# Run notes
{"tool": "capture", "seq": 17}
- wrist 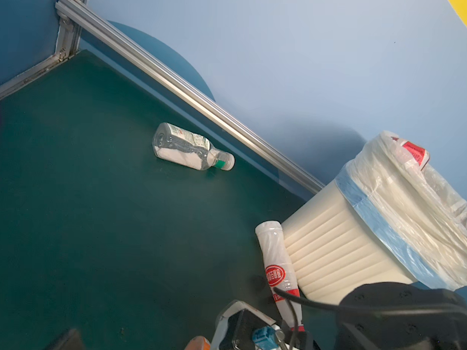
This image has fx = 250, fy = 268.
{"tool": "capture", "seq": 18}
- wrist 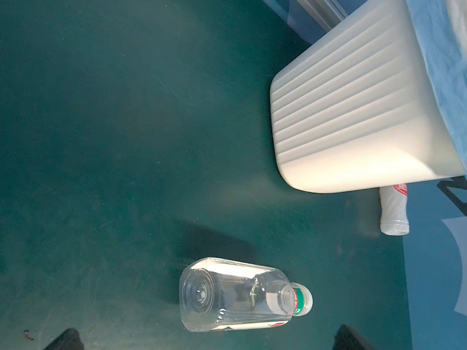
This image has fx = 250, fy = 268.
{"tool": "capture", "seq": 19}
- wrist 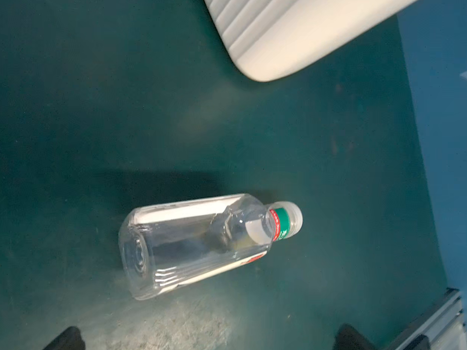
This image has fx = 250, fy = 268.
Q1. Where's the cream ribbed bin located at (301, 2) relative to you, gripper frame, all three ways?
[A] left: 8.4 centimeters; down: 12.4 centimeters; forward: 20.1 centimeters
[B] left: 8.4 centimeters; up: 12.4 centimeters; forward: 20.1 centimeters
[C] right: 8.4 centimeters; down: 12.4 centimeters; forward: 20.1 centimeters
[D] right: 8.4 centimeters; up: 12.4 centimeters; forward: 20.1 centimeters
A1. [D]

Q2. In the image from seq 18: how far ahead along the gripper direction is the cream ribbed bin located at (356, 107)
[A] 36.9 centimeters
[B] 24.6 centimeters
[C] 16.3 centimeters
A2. [B]

